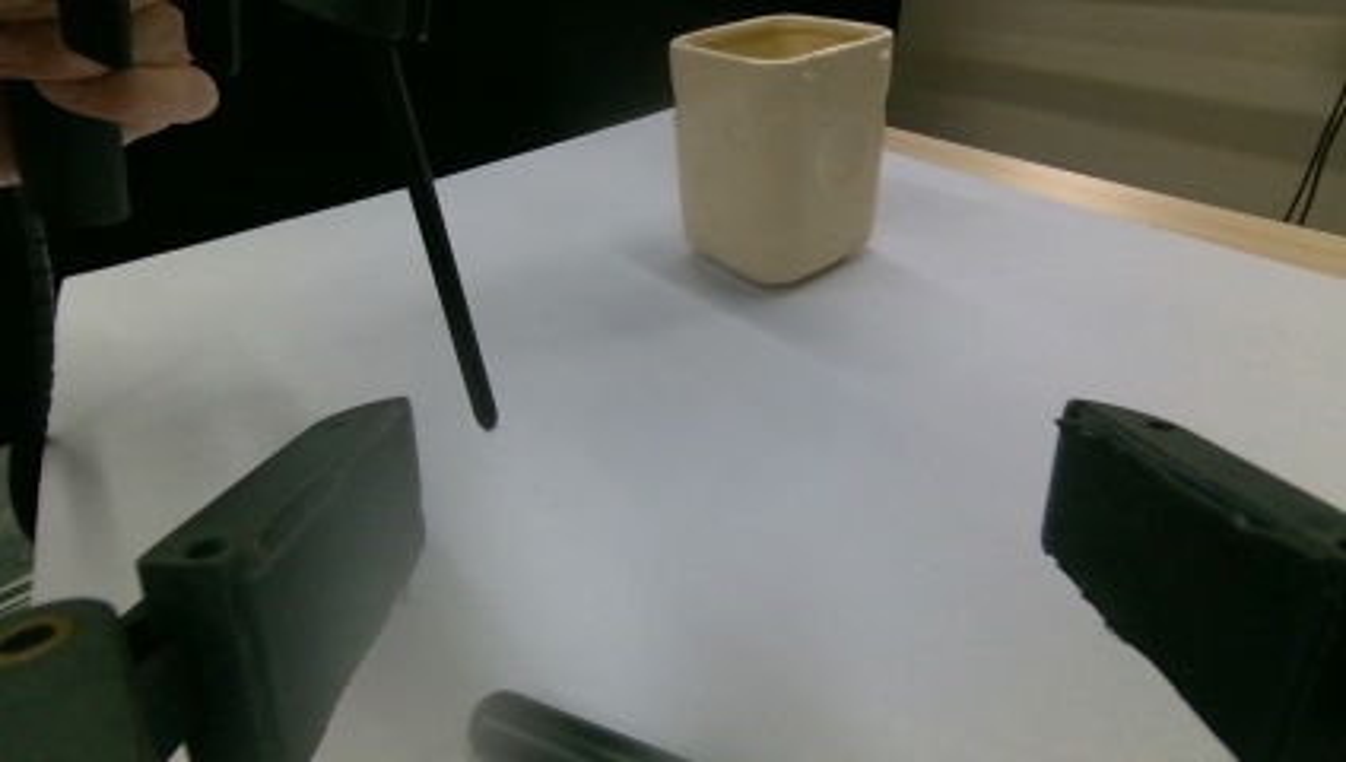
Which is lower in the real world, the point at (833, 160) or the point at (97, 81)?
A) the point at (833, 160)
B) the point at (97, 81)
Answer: A
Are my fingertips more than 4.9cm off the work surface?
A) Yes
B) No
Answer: A
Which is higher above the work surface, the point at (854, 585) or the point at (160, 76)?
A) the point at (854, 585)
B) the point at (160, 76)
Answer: B
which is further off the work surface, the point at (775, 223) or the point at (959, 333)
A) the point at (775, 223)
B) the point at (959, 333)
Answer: A
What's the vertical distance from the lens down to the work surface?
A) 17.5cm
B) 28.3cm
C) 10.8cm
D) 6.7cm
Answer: A
